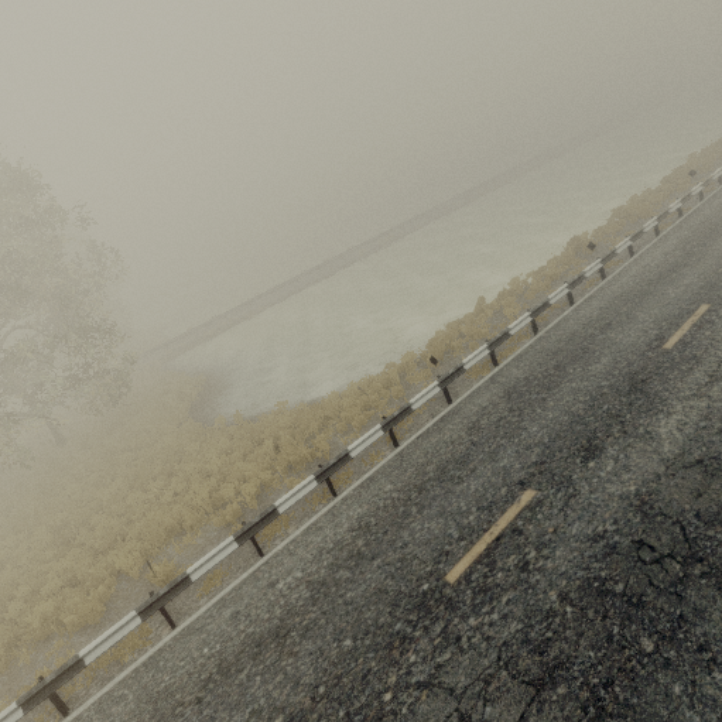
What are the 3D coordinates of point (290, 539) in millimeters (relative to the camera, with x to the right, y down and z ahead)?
(-1522, 3718, 9788)

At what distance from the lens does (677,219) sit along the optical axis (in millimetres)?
18773

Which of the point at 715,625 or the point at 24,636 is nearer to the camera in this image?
the point at 715,625

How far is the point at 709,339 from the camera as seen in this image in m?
10.3

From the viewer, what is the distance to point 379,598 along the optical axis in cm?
749

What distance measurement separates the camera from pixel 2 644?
10.3 meters

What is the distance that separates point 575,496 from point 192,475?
10.9 meters

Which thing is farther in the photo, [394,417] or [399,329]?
[399,329]

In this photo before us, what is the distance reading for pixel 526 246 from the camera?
87.1ft

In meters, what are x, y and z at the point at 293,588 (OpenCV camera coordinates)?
(-1.25, 4.05, 8.41)

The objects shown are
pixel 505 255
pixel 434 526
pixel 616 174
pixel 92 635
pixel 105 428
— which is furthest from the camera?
pixel 616 174

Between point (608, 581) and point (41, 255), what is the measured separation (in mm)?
22681

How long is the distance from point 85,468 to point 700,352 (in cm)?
2173

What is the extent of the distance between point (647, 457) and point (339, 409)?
8528 mm

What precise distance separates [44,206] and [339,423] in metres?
19.5

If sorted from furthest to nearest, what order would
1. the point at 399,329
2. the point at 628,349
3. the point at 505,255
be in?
the point at 505,255, the point at 399,329, the point at 628,349

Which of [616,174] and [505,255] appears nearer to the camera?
[505,255]

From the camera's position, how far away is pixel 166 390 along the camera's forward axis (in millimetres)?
24721

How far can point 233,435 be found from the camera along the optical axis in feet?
52.4

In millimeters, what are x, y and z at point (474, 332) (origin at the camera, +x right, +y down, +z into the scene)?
(3763, -1007, 15472)

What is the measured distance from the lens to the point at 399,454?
11.1 m

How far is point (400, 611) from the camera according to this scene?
7140mm
